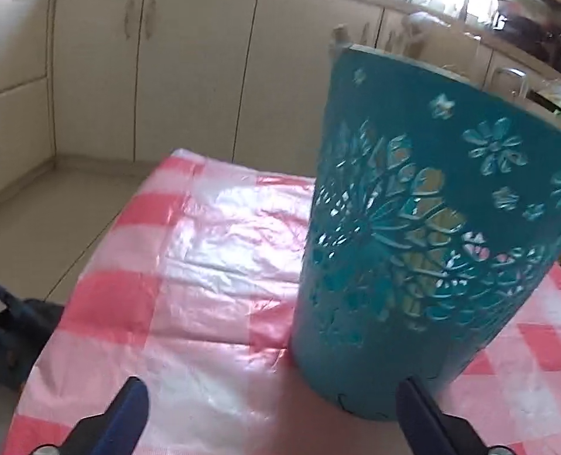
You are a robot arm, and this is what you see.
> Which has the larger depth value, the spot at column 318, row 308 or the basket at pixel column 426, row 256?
the spot at column 318, row 308
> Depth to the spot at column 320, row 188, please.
14.6 centimetres
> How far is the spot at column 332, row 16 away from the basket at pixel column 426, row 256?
107.8 centimetres
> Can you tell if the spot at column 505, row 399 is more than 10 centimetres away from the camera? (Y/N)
Y
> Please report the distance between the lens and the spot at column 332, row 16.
95.6 centimetres
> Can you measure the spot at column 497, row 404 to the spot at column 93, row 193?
130.9 centimetres
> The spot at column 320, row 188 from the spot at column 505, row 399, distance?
19.0 centimetres
